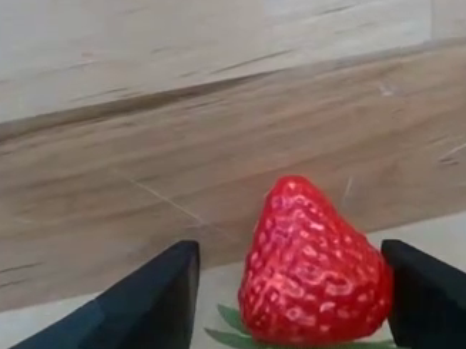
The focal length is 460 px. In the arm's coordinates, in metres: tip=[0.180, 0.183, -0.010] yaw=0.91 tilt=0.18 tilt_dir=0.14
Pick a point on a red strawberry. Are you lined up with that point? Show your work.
Red strawberry: pixel (315, 294)
Where the gripper would land: (289, 262)
Offset right in the image ≈ 0.000 m
Offset up in the image ≈ 0.009 m, ignoring height (the point only appears below the landing spot because of the viewpoint)
Image right, in the arm's axes = (cos(yaw), sin(yaw)) = (cos(0.91), sin(0.91)) = (0.614, 0.790)
Image up, in the arm's axes = (-sin(yaw), cos(yaw)) = (-0.790, 0.614)
Move = offset right * image right + offset up * image up = 0.000 * (0.614, 0.790) + 0.009 * (-0.790, 0.614) = (-0.007, 0.006) m
New position = tip + move = (0.180, 0.183) + (-0.007, 0.006) = (0.173, 0.189) m
Length of the move = sqrt((-0.007)^2 + 0.006^2) = 0.009 m
Lined up (within 0.02 m)? 0.009 < 0.02, so yes
